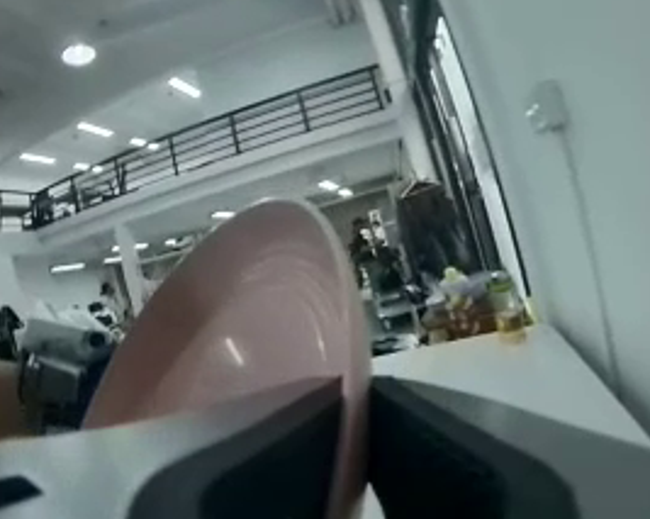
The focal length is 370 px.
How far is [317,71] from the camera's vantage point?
5.406m

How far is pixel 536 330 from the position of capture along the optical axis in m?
0.869

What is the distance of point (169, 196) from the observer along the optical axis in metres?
5.880

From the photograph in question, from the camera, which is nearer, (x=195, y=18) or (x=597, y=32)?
(x=597, y=32)

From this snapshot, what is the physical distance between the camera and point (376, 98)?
514.9cm

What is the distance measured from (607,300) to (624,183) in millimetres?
253

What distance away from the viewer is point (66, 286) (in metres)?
6.314

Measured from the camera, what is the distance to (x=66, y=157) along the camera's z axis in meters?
6.026

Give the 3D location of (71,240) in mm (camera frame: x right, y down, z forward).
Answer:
(-4547, -214, 6052)

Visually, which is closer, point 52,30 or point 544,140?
point 544,140

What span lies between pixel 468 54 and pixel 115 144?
22.778 ft

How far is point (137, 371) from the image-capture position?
217 millimetres

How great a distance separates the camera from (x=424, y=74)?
321.8 cm

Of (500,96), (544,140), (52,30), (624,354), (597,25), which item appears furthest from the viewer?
(52,30)

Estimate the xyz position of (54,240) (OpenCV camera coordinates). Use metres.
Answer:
(-4.952, -0.199, 6.076)

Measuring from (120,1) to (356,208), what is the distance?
190.11 inches

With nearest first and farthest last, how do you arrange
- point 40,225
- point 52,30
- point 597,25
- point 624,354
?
point 597,25
point 624,354
point 52,30
point 40,225

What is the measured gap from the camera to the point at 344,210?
572.3 cm

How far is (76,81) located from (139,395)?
7.087 metres

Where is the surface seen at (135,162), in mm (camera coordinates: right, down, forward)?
(-3399, -1618, 6063)

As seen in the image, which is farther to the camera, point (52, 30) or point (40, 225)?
point (40, 225)

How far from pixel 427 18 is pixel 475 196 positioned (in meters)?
1.455

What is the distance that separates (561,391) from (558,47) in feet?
1.990
